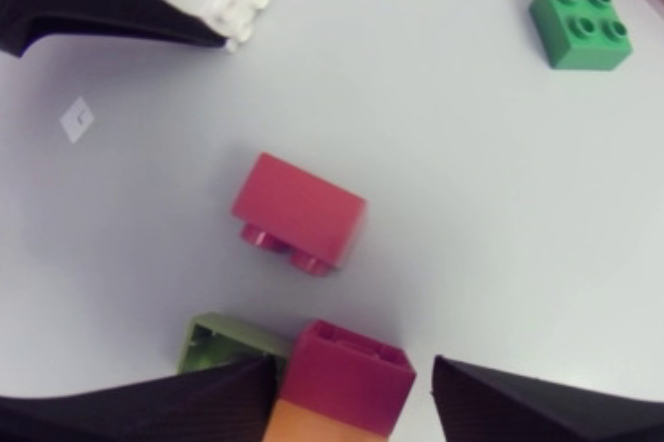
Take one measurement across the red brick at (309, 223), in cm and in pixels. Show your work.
True size ~ 3.2 cm
Opposite edges: (240, 188), (349, 243)
Size in the image = sqrt((349 - 240)**2 + (243 - 188)**2) = 122 px
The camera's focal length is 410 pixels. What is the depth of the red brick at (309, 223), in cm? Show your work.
Distance from the camera = focal length * true size / size in the image = 410 * 3.2 / 122 = 10.8 cm
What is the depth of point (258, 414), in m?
0.094
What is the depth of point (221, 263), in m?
0.135
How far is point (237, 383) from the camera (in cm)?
7.9
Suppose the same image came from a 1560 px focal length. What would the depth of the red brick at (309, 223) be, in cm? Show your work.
Distance from the camera = focal length * true size / size in the image = 1560 * 3.2 / 122 = 40.9 cm
